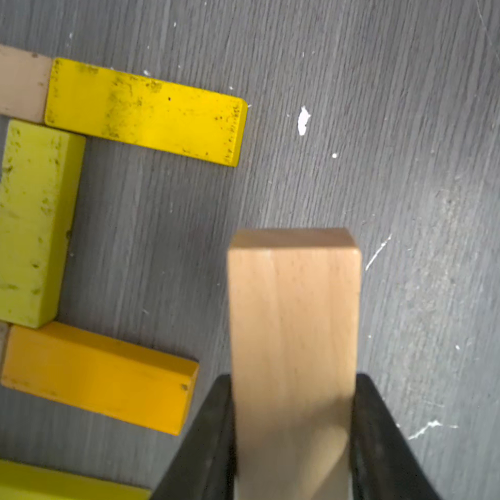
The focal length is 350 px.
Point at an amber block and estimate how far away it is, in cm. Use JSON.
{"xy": [98, 377], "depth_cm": 16.6}
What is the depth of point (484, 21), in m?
0.17
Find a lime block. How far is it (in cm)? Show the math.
Pixel: (33, 226)
Opposite edges: (16, 324), (47, 128)
Size in the image = √((47 - 16)² + (324 - 128)²) = 198 px
Real size ≈ 8.8 cm
Distance = focal length × real size / size in the image = 350 × 8.8 / 198 = 15.6 cm
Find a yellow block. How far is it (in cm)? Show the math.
Pixel: (144, 112)
Opposite edges: (48, 90), (243, 133)
Size in the image = √((243 - 48)² + (133 - 90)²) = 200 px
Real size ≈ 9.2 cm
Distance = focal length × real size / size in the image = 350 × 9.2 / 200 = 16.1 cm
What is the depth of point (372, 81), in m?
0.17
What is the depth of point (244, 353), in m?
0.07
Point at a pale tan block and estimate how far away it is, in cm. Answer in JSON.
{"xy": [291, 300], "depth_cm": 7.4}
